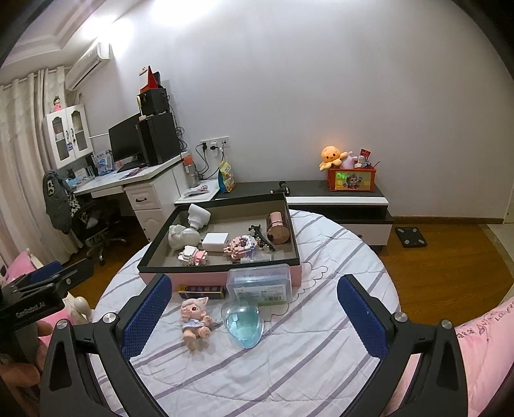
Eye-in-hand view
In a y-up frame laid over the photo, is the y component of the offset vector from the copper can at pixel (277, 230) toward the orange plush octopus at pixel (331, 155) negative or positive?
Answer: positive
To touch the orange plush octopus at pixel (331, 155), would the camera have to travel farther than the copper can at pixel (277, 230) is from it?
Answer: yes
